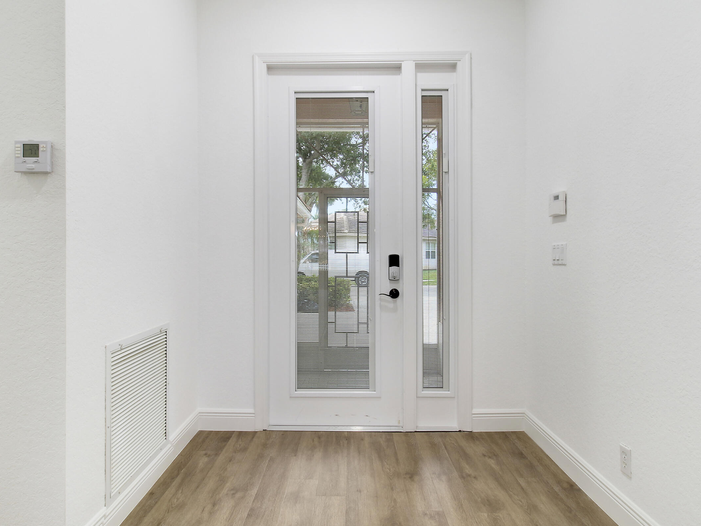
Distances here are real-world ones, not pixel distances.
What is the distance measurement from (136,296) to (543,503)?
1999 millimetres

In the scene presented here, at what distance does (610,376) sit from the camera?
6.33ft

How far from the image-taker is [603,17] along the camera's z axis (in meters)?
1.98

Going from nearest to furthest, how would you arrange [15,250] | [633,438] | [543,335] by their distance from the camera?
[15,250] < [633,438] < [543,335]

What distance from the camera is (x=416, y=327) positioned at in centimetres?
280

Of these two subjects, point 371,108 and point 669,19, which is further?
point 371,108

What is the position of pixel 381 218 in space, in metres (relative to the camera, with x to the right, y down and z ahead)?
(0.19, -0.27, 2.81)

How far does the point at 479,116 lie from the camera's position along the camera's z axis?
9.11 feet

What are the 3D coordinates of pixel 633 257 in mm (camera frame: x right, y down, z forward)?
(1091, -21, 1773)

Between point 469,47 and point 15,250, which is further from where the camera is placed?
point 469,47

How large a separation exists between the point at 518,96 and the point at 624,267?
55.8 inches

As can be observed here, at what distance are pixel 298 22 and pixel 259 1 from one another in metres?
0.27

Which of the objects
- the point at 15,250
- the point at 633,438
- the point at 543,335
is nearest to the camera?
the point at 15,250

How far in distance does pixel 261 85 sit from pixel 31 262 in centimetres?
178

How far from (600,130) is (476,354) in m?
1.42

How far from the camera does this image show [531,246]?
8.91 ft

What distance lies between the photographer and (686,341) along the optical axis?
1502mm

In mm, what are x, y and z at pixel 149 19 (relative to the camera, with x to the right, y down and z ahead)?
(-945, -1137, 2086)

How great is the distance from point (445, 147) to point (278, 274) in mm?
1313

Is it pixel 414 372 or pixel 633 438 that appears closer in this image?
pixel 633 438

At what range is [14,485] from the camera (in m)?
1.44

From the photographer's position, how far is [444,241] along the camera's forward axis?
112 inches

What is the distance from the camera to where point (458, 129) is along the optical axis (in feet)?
9.14
